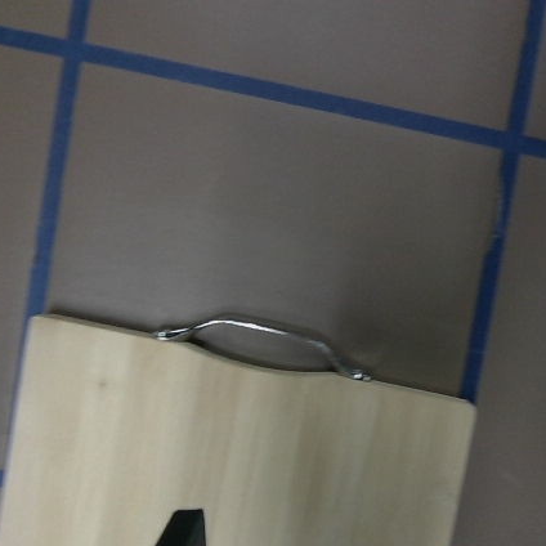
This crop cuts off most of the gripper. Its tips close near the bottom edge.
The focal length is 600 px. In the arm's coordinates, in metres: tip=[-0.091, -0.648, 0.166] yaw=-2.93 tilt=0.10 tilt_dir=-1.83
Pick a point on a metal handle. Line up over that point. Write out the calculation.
Metal handle: at (339, 363)
Where the gripper would land: (347, 412)
Gap right in the image ≈ -0.003 m
Gap up in the image ≈ 0.026 m
Image right, in the arm's axes = (cos(yaw), sin(yaw)) = (cos(-2.93), sin(-2.93)) = (-0.978, -0.210)
Image up, in the arm's axes = (-sin(yaw), cos(yaw)) = (0.210, -0.978)
Move = gap right × image right + gap up × image up = -0.003 × (-0.978, -0.210) + 0.026 × (0.210, -0.978) = (0.008, -0.025) m
New position = tip + move = (-0.091, -0.648) + (0.008, -0.025) = (-0.083, -0.673) m
Length of the move = √(0.008² + (-0.025)²) = 0.026 m
Already lined up (within 0.02 m)? 0.026 ≥ 0.02, so no
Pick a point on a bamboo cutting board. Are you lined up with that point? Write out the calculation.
Bamboo cutting board: at (325, 477)
Where the gripper would land: (347, 412)
Gap right in the image ≈ -0.012 m
Gap up in the image ≈ -0.034 m
Image right, in the arm's axes = (cos(yaw), sin(yaw)) = (cos(-2.93), sin(-2.93)) = (-0.978, -0.210)
Image up, in the arm's axes = (-sin(yaw), cos(yaw)) = (0.210, -0.978)
Move = gap right × image right + gap up × image up = -0.012 × (-0.978, -0.210) + (-0.034) × (0.210, -0.978) = (0.005, 0.036) m
New position = tip + move = (-0.091, -0.648) + (0.005, 0.036) = (-0.086, -0.612) m
Length of the move = √(0.005² + 0.036²) = 0.036 m
Lined up (within 0.02 m)? 0.036 ≥ 0.02, so no
